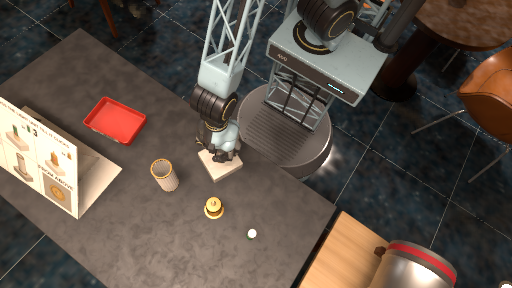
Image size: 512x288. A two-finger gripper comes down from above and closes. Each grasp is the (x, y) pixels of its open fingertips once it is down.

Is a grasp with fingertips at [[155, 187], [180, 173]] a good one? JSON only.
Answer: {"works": false, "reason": "slips"}

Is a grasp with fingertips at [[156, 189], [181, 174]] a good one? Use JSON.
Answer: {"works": false, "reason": "slips"}

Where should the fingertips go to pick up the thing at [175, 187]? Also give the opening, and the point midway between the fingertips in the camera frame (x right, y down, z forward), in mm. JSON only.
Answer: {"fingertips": [[151, 179], [175, 165]], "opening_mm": 77, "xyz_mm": [-267, 82, 854]}

